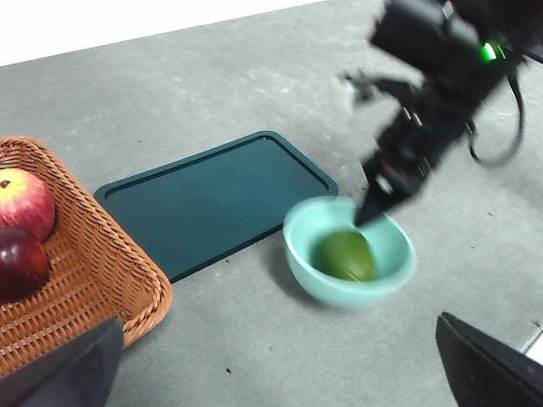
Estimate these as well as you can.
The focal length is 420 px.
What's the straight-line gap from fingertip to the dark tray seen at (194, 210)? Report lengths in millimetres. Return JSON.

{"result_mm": 389}

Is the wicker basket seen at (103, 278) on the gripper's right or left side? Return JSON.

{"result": "left"}

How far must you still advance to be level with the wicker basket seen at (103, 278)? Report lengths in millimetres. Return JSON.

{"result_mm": 255}

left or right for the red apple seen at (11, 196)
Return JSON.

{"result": "left"}

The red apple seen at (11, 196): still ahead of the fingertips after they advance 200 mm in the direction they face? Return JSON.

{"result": true}

